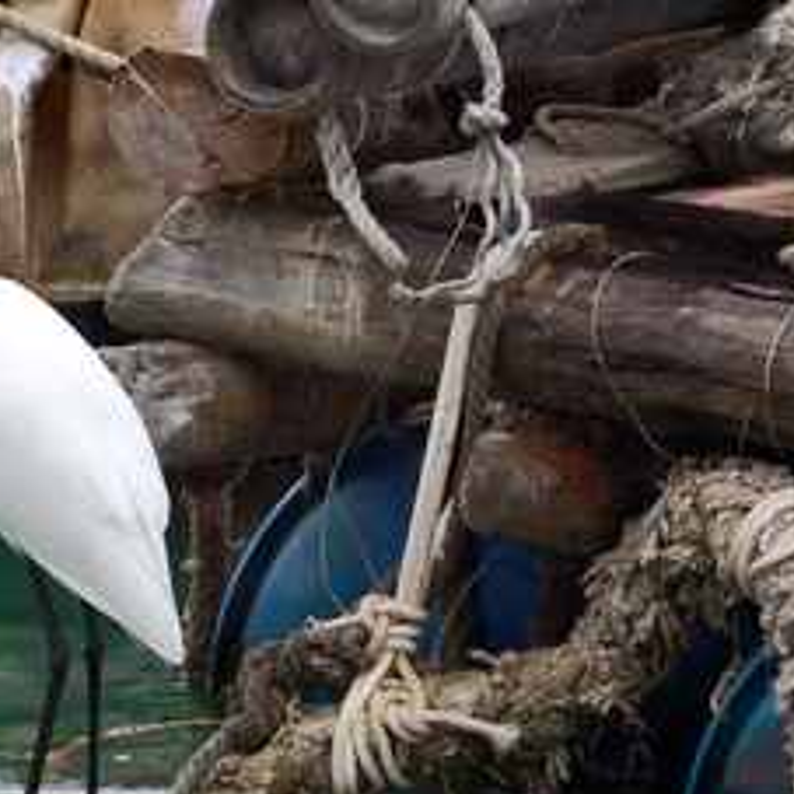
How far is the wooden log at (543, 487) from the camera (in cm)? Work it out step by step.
Edges: (465, 460), (636, 503)
Physical span ~ 35.4 cm
Span in the image = sqrt((636 - 465)**2 + (503 - 460)**2) = 176 px
Focal length ~ 7400 px
Distance from the camera = focal length * physical span / span in the image = 7400 * 35.4 / 176 = 1488.4 cm
